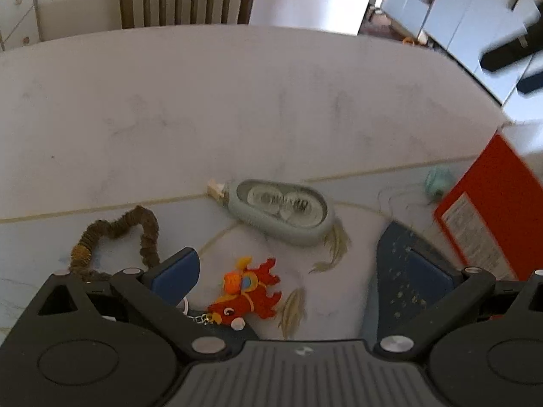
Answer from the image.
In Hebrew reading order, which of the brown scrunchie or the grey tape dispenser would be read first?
the grey tape dispenser
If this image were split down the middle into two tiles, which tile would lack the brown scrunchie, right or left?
right
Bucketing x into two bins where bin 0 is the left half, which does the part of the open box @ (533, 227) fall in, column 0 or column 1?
column 1
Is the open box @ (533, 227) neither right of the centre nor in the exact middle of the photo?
no
